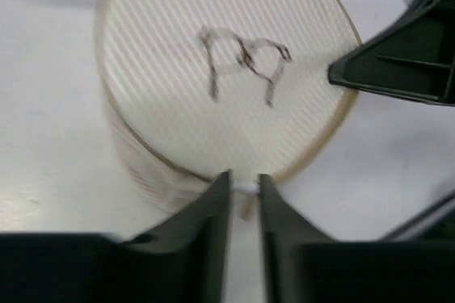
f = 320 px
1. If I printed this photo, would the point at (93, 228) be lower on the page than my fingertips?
Yes.
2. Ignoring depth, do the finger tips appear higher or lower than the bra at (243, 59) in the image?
Lower.
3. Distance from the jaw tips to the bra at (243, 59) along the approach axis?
About 7.5 cm.
